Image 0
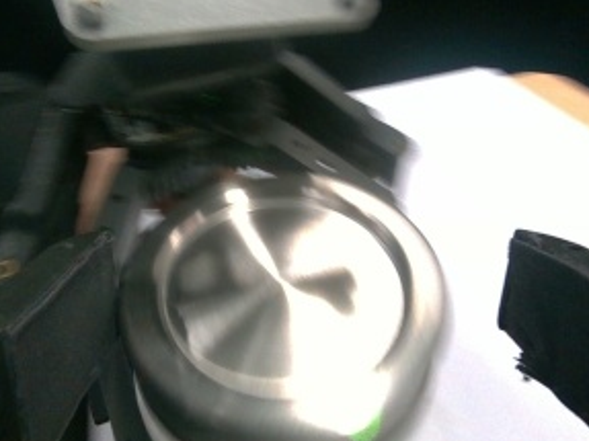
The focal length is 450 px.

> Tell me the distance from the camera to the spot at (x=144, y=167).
5.1 inches.
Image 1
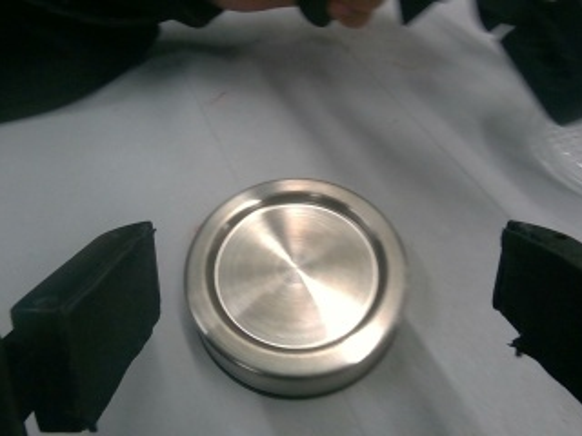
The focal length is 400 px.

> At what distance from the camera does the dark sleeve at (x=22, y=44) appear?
7.5 inches.
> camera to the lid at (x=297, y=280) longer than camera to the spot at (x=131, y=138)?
No.
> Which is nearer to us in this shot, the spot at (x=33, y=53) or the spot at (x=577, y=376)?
The spot at (x=577, y=376).
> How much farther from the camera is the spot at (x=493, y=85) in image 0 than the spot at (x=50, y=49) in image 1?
14.7 inches.
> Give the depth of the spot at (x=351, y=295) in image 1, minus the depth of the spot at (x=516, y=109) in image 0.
-15.8 inches.
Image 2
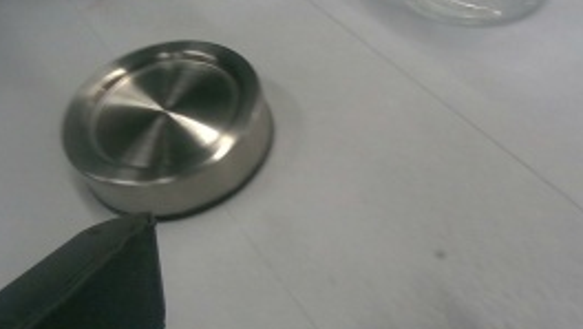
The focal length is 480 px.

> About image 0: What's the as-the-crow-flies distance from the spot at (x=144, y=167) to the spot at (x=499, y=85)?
21.7 inches.
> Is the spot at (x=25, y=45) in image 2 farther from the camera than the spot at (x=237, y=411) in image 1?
Yes.
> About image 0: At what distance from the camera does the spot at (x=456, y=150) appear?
18.3 inches.
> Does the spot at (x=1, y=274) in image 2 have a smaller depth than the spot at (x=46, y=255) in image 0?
No.
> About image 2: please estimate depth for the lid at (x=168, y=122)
6.9 inches.
